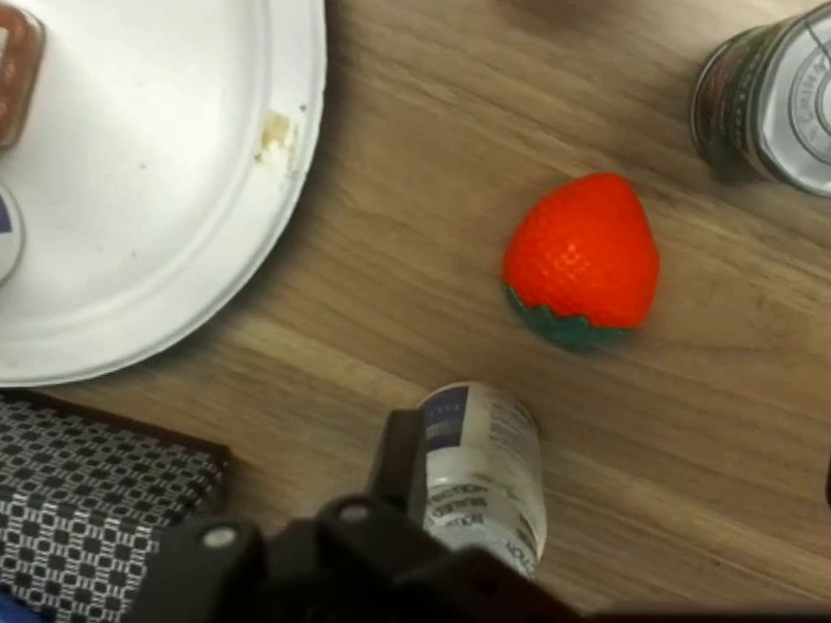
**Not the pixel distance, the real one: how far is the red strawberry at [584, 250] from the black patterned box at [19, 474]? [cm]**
Straight line: 17.1 centimeters.

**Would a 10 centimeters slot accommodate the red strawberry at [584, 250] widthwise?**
yes

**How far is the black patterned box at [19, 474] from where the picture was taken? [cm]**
21.5 centimeters or so.

